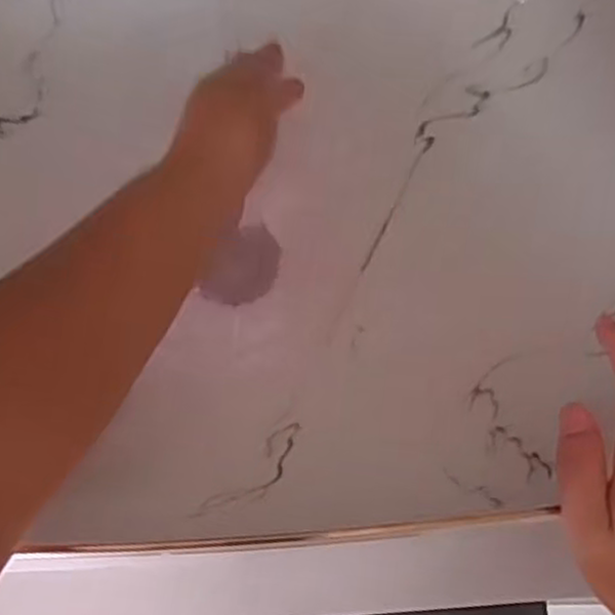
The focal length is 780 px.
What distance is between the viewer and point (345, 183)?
549 millimetres

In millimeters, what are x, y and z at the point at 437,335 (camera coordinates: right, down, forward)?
(81, 21, 503)

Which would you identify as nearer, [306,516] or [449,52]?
[306,516]

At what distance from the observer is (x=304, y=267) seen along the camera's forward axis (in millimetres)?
524

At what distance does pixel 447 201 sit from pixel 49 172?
0.267 metres

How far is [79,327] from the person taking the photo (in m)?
0.329

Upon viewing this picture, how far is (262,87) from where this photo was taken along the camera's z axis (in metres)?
0.438

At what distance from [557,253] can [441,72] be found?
0.160 meters

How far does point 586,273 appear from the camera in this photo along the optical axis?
0.496 metres

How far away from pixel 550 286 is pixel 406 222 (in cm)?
10.1

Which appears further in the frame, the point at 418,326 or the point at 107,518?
the point at 418,326

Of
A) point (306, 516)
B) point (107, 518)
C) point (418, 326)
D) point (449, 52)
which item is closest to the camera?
point (107, 518)

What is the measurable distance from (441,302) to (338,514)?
15.3 cm

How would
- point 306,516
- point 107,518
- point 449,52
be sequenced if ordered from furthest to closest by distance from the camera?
point 449,52, point 306,516, point 107,518

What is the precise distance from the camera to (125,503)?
413 mm

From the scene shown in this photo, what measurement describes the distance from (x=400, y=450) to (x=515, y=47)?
28.7cm

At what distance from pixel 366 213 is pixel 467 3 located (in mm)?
154

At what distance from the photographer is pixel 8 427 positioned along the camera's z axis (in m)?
0.294

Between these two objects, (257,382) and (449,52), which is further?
(449,52)

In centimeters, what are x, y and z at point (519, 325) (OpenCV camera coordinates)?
(13.0, 1.5, 49.7)

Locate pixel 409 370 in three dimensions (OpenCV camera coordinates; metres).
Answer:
(0.063, 0.042, 0.495)

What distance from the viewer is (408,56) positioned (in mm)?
581

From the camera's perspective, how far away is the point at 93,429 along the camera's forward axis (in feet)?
1.089
